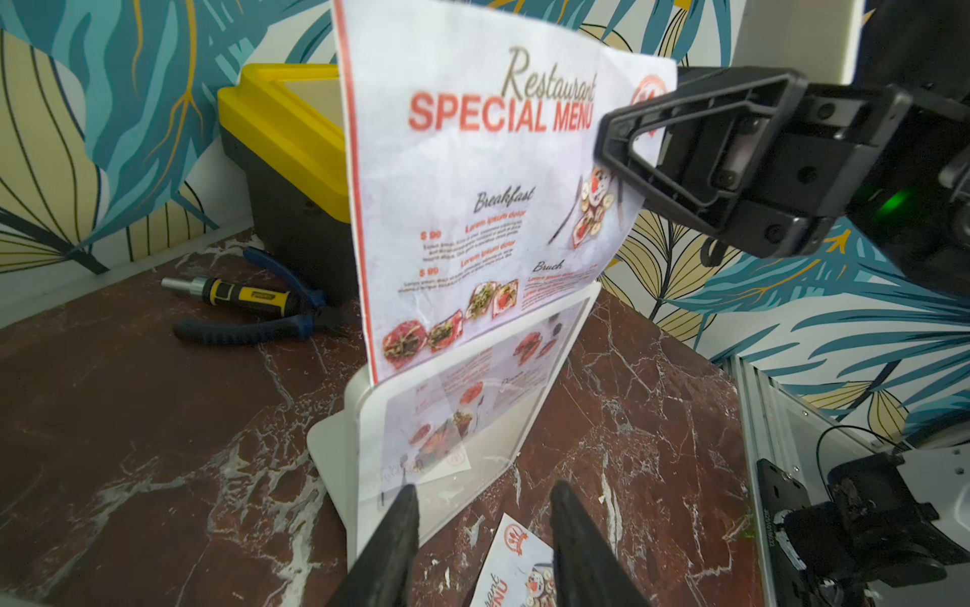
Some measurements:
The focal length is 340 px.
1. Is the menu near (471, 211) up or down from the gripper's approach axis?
up
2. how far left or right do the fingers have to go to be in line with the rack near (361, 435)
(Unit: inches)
1.8 in to the left
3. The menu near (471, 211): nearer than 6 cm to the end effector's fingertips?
no
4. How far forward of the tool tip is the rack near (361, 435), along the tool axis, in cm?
approximately 3.1 cm
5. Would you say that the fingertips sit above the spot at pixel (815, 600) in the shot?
yes
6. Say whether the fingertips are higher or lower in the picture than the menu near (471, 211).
lower
